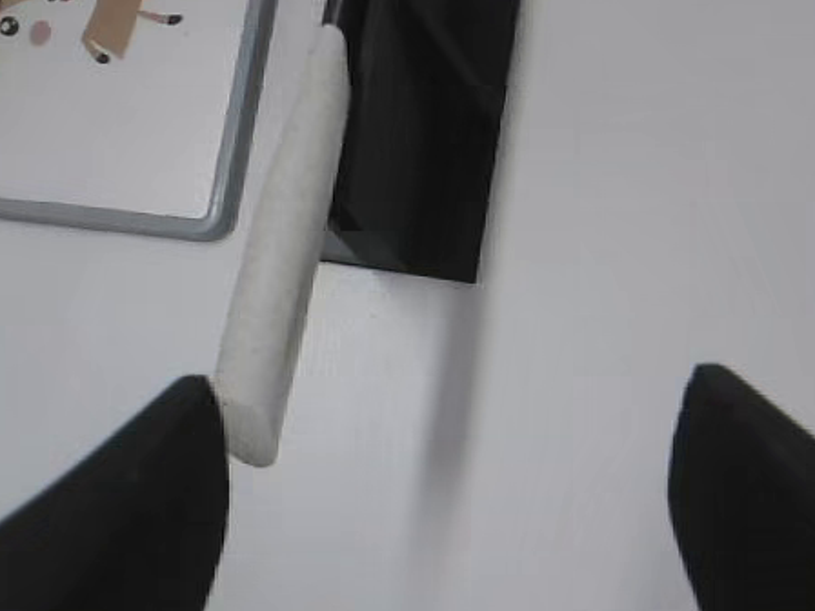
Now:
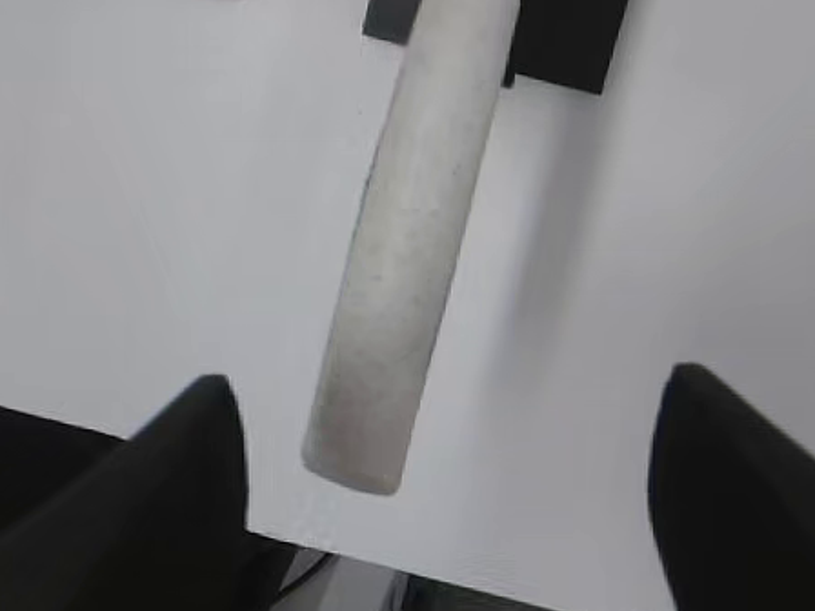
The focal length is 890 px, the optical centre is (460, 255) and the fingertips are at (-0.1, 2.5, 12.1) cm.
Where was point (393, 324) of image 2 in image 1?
[263, 291]
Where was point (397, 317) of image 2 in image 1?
[265, 286]
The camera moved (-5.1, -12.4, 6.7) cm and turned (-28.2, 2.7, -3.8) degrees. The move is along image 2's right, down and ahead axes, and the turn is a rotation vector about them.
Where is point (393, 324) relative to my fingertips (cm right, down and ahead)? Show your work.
In image 1: (263, 291)
Lens distortion: small
With the camera's turn undone = (263, 291) rotated by (28.2, -2.7, 3.8) degrees = (206, -197)
Parallax in y = -197 − 324 = -521 px
Pixels from centre = -197 − 255 = -452 px
Depth = (focal length × move down − pixels from centre × move ahead) / parallax = (890 × (-12.4) − (-452) × 6.7) / (-521) = (-11036 − (-3028.4)) / (-521) = -8007.6 / (-521) = 15.4 cm
Right of the camera = (x − centre x) × depth / focal length = (393 − 460) × 15.4 / 890 = -1.2 cm
Down from the camera = (y − centre y) × depth / focal length = (324 − 255) × 15.4 / 890 = 1.2 cm
From the fingertips = (right, down, depth) − fingertips = (-1.2, 1.2, 15.4) − (-0.1, 2.5, 12.1) = (-1.1, -1.3, 3.3) cm
Would the fingertips close on that exact spot? no
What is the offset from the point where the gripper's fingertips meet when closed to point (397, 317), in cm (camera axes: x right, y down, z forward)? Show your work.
In image 1: (265, 286)
Lens distortion: small
With the camera's turn undone = (265, 286) rotated by (28.2, -2.7, 3.8) degrees = (208, -203)
Parallax in y = -203 − 317 = -520 px
Pixels from centre = -203 − 255 = -458 px
Depth = (focal length × move down − pixels from centre × move ahead) / parallax = (890 × (-12.4) − (-458) × 6.7) / (-520) = (-11036 − (-3068.6)) / (-520) = -7967.4 / (-520) = 15.3 cm
Right of the camera = (x − centre x) × depth / focal length = (397 − 460) × 15.3 / 890 = -1.1 cm
Down from the camera = (y − centre y) × depth / focal length = (317 − 255) × 15.3 / 890 = 1.1 cm
From the fingertips = (right, down, depth) − fingertips = (-1.1, 1.1, 15.3) − (-0.1, 2.5, 12.1) = (-1.0, -1.4, 3.2) cm
Would the fingertips close on that exact spot? no
